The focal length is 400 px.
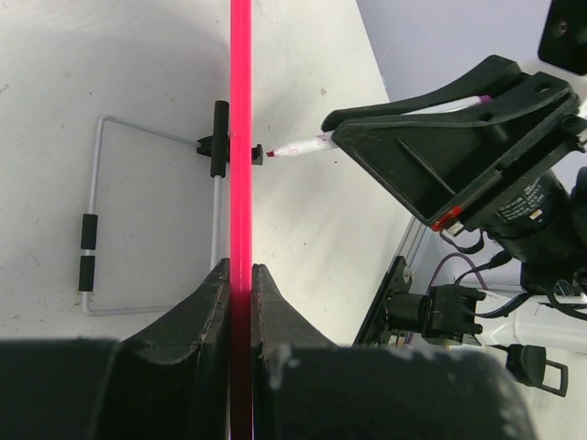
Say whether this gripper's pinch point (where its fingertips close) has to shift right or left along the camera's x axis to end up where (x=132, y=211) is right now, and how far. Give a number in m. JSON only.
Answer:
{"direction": "left", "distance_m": 0.113}

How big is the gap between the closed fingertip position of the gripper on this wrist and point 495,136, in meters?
0.166

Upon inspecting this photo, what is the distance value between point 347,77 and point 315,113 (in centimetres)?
11.2

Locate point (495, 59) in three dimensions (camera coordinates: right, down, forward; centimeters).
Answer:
(12.4, -9.9, 25.5)

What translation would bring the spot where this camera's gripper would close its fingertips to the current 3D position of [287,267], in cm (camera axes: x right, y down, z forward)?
(1.1, 3.8, 32.9)

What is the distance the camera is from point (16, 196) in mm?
246

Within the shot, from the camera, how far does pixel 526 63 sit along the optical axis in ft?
0.869

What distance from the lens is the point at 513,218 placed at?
0.269 metres

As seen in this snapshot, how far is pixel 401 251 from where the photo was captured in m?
0.740

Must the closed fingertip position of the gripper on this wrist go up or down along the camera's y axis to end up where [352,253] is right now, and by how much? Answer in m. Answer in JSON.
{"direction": "down", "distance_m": 0.031}

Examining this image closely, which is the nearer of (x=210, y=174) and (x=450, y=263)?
(x=210, y=174)

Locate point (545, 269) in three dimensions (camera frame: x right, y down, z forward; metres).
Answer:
(0.188, 0.037, 0.312)

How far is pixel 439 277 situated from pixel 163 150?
0.710 meters

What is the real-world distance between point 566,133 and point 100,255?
30.8 centimetres

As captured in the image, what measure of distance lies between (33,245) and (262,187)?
244 mm

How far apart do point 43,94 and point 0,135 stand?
0.042 meters

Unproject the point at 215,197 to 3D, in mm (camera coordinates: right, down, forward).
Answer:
(-77, -22, 384)

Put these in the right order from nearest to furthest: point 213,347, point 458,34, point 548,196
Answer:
point 213,347 < point 548,196 < point 458,34

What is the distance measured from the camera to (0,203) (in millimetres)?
238

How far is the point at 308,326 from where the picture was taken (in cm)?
8.8

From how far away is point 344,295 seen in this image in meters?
0.583

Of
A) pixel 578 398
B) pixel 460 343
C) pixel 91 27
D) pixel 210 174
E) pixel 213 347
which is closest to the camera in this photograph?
pixel 213 347

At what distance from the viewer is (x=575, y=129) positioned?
0.719 ft

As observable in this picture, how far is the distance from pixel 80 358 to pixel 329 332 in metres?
0.540

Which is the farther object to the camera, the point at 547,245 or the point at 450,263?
the point at 450,263

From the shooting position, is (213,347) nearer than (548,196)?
Yes

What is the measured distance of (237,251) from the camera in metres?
0.117
